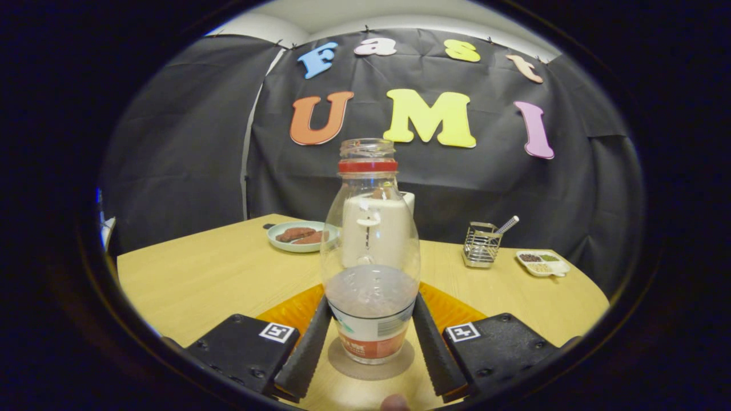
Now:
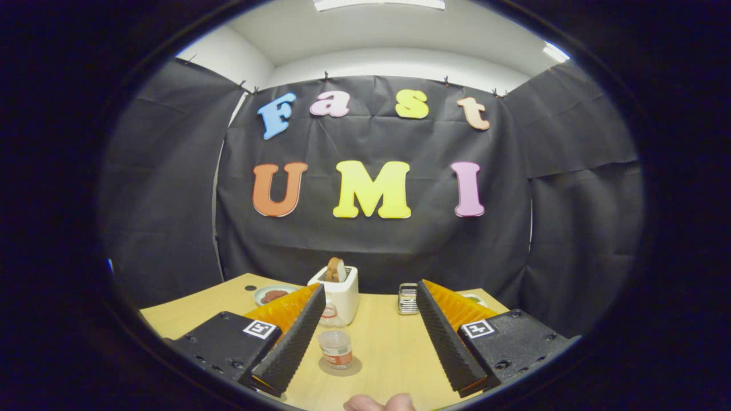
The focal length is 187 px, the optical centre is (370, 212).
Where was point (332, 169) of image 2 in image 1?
[382, 96]
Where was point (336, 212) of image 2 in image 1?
[387, 136]
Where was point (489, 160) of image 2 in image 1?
[550, 108]
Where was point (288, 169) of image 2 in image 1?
[331, 98]
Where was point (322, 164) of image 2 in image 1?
[371, 92]
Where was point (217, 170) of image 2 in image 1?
[253, 113]
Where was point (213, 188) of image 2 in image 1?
[247, 130]
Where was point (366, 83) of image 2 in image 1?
[410, 33]
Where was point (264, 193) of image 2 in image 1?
[303, 123]
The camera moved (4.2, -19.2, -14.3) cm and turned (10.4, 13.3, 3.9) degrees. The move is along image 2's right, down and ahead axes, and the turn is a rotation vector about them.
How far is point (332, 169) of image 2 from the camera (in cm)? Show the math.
Same point in image 1: (382, 96)
Lens distortion: too large to triangulate
Depth ≈ 84.7 cm
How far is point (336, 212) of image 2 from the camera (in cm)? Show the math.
Same point in image 1: (387, 136)
Lens distortion: too large to triangulate
Depth ≈ 81.9 cm
